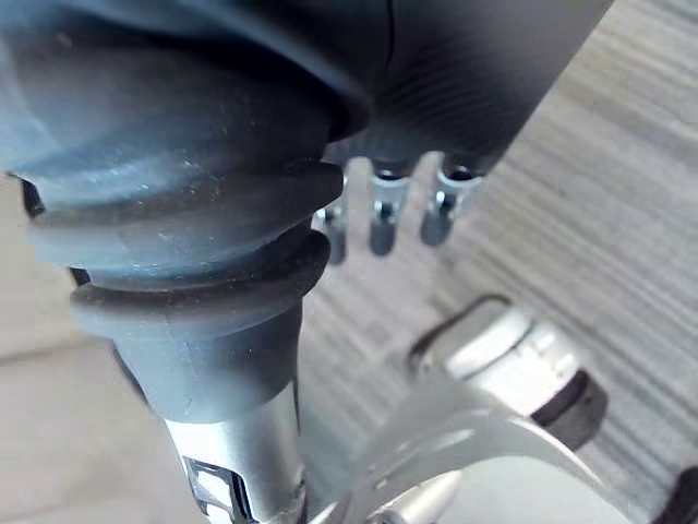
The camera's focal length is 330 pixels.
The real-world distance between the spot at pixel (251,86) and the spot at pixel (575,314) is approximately 0.57 m.
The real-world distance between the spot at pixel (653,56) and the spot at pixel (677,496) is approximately 0.62 m.
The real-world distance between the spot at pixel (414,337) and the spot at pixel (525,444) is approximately 0.38 m.
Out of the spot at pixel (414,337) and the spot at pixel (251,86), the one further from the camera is the spot at pixel (414,337).
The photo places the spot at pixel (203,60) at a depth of 0.04 m.
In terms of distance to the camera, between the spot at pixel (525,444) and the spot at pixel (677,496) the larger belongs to the spot at pixel (677,496).
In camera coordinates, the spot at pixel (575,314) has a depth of 0.48 m.
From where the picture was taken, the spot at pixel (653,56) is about 0.47 m away.
